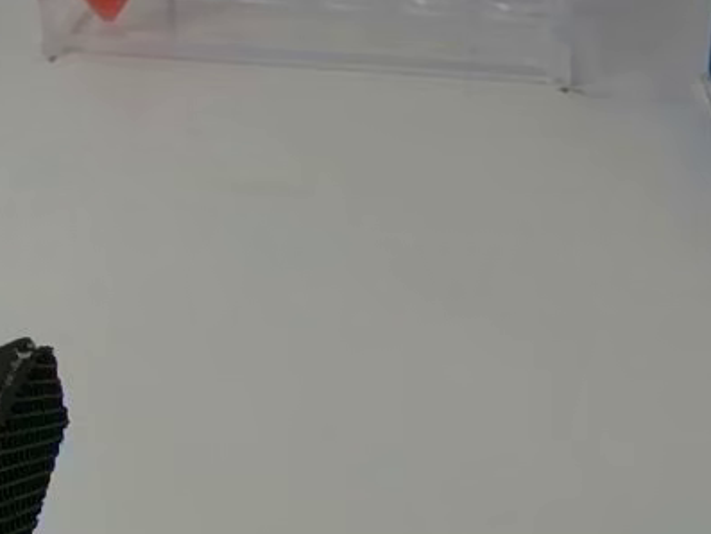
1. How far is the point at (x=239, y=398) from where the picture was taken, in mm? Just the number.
340
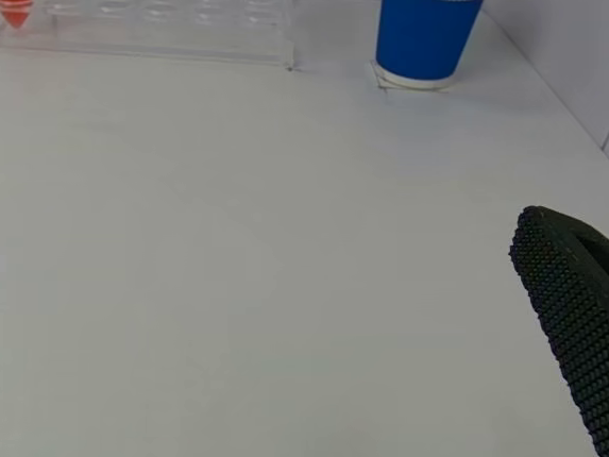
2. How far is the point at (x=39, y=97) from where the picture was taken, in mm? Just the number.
444
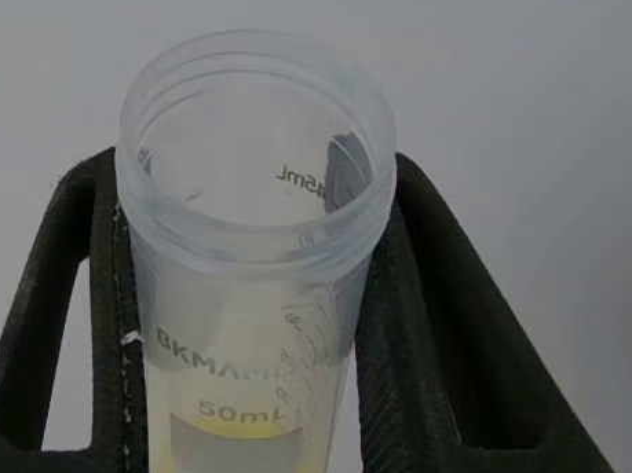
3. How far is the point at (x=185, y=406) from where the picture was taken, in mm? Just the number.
160
